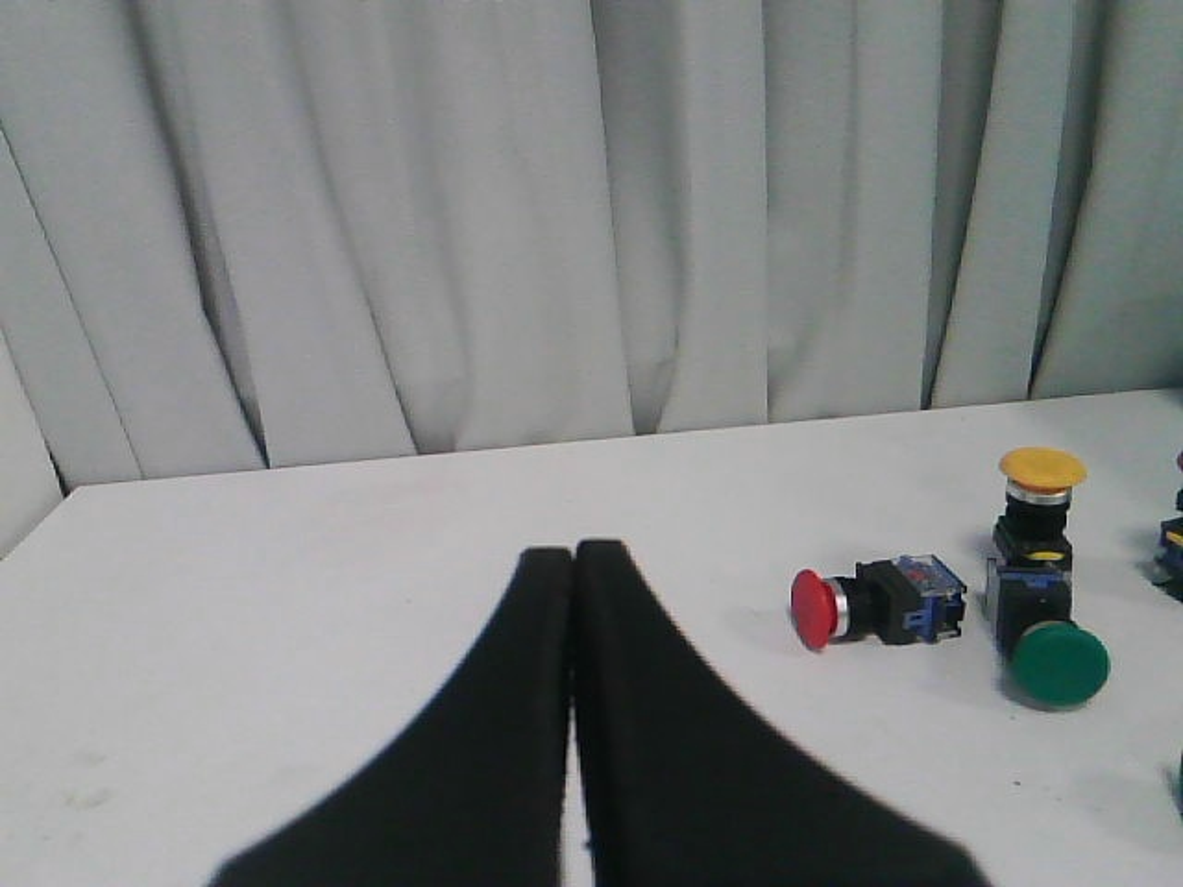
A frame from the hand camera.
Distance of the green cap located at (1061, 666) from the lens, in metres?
Around 0.383 metres.
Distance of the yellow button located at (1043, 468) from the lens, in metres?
Around 0.440 metres.
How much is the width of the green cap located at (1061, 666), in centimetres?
Somewhere near 3.7 centimetres.
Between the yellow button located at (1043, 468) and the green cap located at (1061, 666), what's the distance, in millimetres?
100 millimetres
